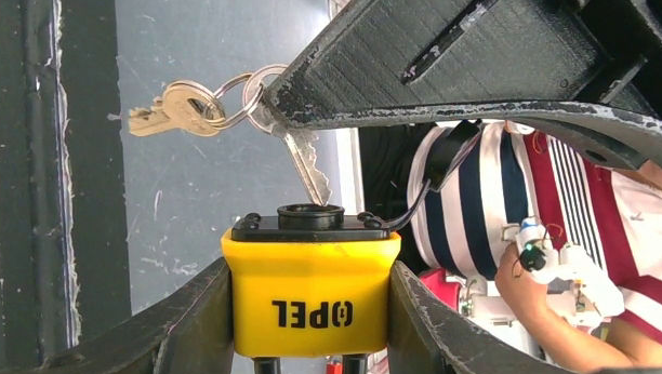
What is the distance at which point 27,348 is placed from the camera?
289 millimetres

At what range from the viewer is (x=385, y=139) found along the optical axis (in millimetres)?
1047

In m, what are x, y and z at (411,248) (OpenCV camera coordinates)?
(0.175, 0.132, 1.003)

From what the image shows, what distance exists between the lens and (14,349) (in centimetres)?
28.3

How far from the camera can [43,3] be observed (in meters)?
0.322

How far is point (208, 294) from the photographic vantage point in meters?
0.108

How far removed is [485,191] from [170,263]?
2.197 ft

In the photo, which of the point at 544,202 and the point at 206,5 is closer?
the point at 206,5

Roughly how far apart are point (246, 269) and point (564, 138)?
11.4 cm

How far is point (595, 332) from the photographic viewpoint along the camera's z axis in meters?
0.875

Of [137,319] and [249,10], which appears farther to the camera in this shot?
[249,10]

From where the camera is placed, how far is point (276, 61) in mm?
578

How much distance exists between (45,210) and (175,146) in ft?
0.421

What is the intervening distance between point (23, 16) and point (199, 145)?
171mm

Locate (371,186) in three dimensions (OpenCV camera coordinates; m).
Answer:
(0.091, -0.001, 1.037)

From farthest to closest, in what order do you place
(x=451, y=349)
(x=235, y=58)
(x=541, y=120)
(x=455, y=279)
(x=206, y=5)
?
1. (x=455, y=279)
2. (x=235, y=58)
3. (x=206, y=5)
4. (x=541, y=120)
5. (x=451, y=349)

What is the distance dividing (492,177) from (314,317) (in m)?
0.843

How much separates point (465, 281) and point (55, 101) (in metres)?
0.833

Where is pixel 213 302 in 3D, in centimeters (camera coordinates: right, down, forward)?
(-2.8, 2.7, 10.9)

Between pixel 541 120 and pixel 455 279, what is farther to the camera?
pixel 455 279

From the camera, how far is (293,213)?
0.129 m

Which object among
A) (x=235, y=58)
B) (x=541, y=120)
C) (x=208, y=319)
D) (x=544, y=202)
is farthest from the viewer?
(x=544, y=202)

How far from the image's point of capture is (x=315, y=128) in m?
0.123
